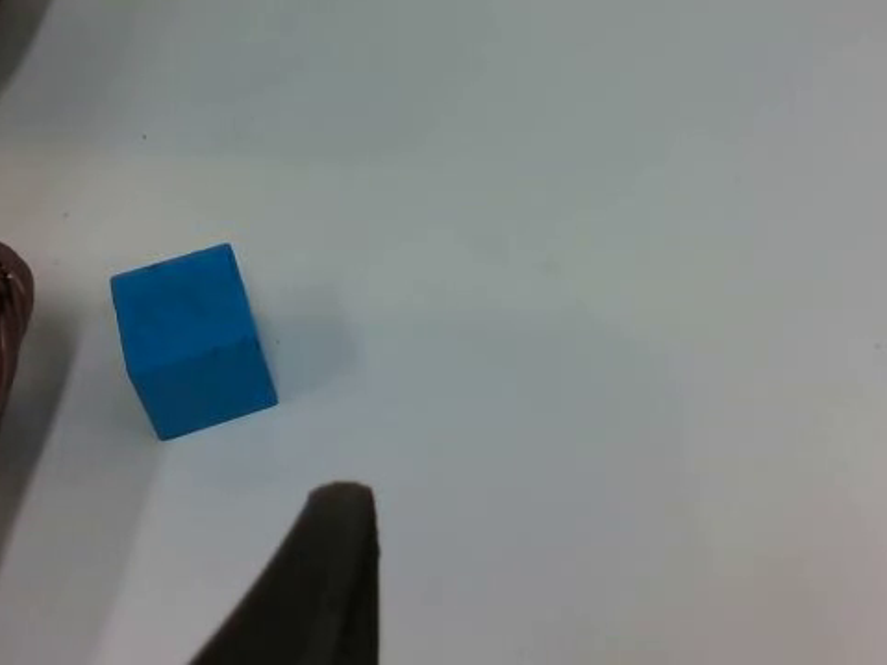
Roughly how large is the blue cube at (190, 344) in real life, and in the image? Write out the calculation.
True size ≈ 6.5 cm
Edges: (166, 262), (213, 422)
Size in the image = √((213 − 166)² + (422 − 262)²) = 167 px
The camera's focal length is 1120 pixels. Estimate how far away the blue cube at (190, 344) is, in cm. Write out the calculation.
Distance = focal length × true size ÷ size in the image = 1120 × 6.5 ÷ 167 = 43.6 cm
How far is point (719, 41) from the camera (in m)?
0.574
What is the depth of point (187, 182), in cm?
53.6
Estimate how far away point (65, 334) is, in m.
0.482
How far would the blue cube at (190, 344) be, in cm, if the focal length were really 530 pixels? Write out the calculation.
Distance = focal length × true size ÷ size in the image = 530 × 6.5 ÷ 167 = 20.6 cm
